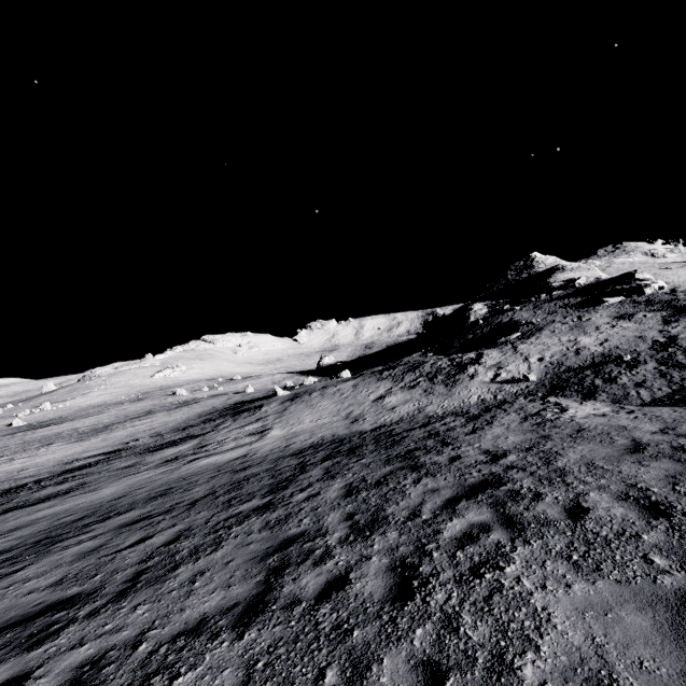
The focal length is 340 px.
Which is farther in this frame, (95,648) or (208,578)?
(208,578)

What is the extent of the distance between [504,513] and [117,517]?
11.0 m

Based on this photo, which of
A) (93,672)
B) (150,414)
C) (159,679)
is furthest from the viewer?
(150,414)

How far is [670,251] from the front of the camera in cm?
6173

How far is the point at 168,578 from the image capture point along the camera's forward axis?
613 cm

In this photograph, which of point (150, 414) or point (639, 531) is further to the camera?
point (150, 414)

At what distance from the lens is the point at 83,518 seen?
11.2 m

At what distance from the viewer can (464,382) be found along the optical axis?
22.8 metres

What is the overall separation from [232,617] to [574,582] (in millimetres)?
4410

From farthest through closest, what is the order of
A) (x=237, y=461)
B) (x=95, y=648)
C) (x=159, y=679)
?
(x=237, y=461), (x=95, y=648), (x=159, y=679)

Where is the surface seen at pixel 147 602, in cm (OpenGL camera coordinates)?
(-312, -415, -548)

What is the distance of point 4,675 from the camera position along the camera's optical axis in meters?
4.40

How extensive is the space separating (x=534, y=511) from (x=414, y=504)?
2.25 metres

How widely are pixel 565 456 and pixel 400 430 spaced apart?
308 inches

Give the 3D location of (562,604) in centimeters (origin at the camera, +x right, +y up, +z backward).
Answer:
(243, -290, -381)

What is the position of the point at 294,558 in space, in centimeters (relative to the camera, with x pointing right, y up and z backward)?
(-84, -376, -598)

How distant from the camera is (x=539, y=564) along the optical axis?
179 inches

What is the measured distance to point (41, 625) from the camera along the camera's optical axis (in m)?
5.42

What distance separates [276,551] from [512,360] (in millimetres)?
22984

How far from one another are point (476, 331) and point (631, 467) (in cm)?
4042

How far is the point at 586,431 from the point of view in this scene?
10.2 metres

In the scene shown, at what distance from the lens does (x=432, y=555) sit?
521 cm

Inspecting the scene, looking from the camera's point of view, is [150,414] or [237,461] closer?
[237,461]
